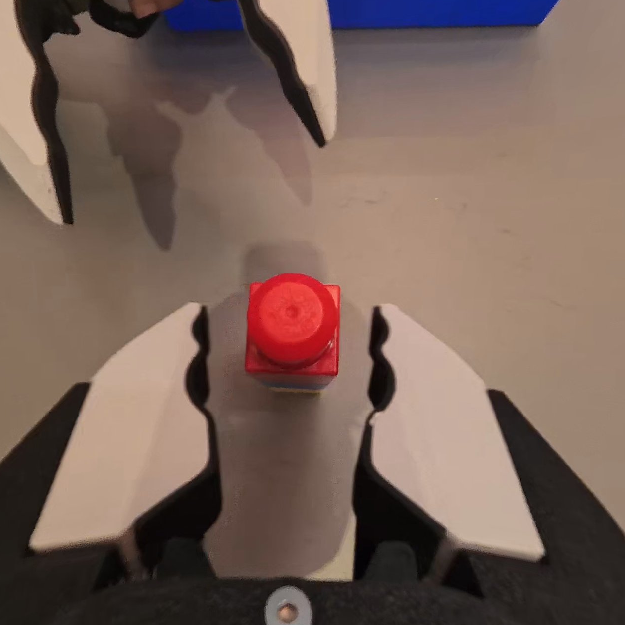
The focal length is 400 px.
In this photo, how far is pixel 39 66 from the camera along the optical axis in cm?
11.2

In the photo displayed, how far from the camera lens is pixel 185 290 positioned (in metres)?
0.255

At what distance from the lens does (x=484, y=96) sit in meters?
0.294

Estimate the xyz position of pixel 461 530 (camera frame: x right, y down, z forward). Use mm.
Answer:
(23, 34, 62)

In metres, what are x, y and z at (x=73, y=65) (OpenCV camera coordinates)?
(-0.174, -0.177, 0.293)

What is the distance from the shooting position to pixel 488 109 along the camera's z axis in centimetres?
29.2

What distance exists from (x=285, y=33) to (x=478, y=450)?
129mm

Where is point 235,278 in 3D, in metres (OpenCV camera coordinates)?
(-0.051, -0.021, 0.258)

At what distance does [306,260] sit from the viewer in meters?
0.262

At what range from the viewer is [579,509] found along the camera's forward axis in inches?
2.63

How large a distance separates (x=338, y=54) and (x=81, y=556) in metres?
0.332

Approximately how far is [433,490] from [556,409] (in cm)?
21.5

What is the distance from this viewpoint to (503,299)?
0.259m

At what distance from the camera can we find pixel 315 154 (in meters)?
0.281

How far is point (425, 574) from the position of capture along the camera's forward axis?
2.60 inches
